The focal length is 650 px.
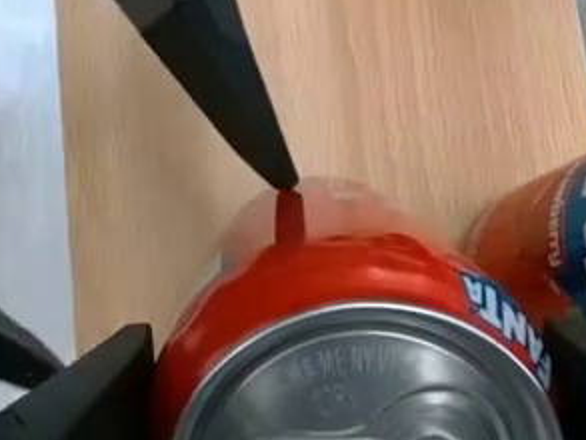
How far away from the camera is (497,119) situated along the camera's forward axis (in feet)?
0.789

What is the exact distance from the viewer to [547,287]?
0.543ft

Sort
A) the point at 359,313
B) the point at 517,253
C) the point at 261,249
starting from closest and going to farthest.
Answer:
1. the point at 359,313
2. the point at 261,249
3. the point at 517,253

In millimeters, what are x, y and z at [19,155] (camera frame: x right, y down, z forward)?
(-146, -34, 347)

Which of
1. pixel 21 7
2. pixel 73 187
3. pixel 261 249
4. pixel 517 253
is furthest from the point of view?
pixel 21 7

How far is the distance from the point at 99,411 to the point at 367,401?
34mm

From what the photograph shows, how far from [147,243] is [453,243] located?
0.341 feet

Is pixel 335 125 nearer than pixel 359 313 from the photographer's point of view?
No

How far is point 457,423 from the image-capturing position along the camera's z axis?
8.5 cm

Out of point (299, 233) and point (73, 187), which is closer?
point (299, 233)

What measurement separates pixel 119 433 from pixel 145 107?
14.8 cm

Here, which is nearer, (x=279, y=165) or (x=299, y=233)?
(x=299, y=233)

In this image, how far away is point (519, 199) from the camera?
19.2 centimetres

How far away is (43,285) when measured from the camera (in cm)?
33.5

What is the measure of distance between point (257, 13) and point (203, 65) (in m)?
0.092

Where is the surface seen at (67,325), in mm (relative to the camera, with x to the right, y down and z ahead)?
(-117, 55, 333)

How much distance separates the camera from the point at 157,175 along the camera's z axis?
21.1 cm

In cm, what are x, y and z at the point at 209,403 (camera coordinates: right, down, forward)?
(-1.1, 2.4, 8.5)

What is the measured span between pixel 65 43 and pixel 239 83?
0.097m

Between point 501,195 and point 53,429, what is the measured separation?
19.7cm

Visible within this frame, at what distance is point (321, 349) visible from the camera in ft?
0.279

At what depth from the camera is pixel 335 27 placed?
235 mm

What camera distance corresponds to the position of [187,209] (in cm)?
21.1
